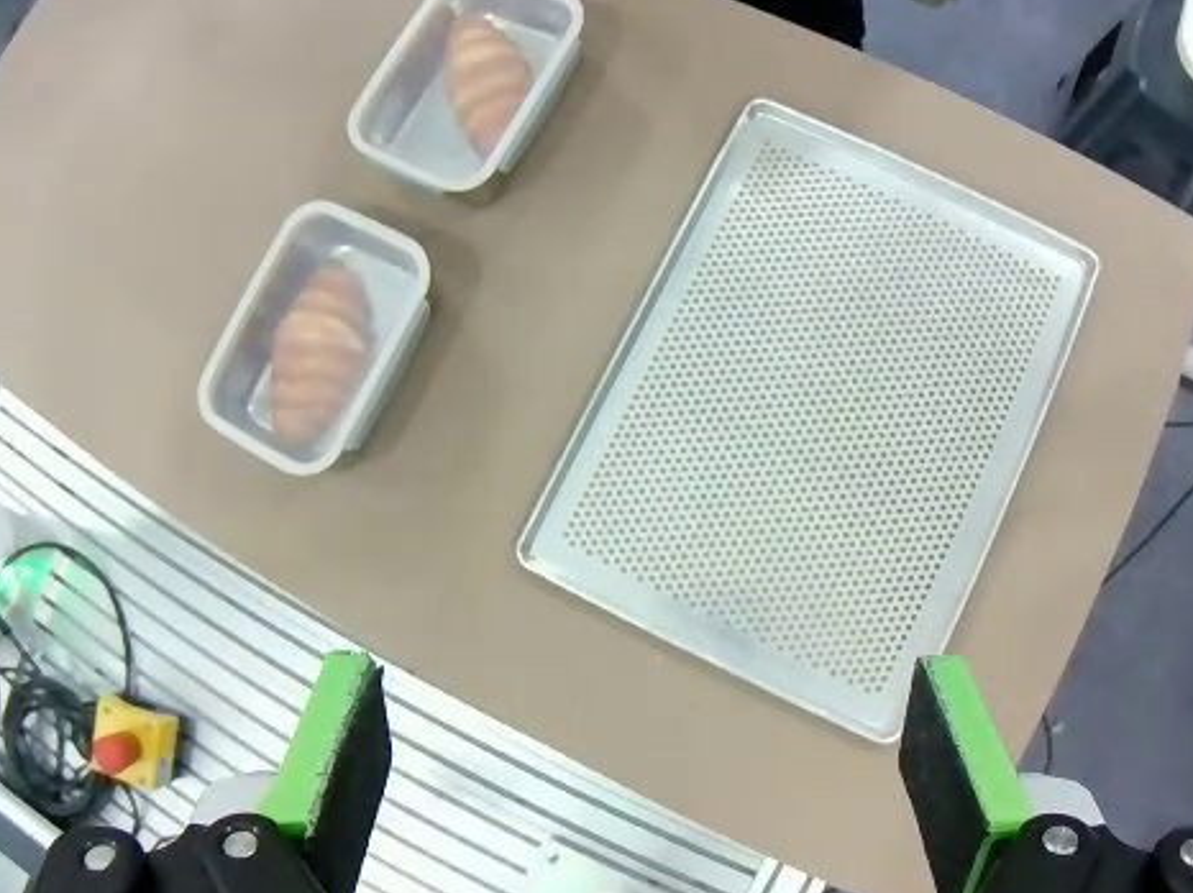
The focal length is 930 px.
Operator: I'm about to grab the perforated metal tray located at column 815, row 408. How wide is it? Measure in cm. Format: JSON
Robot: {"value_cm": 31}
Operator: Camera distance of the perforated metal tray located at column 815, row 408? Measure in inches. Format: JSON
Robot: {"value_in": 26}
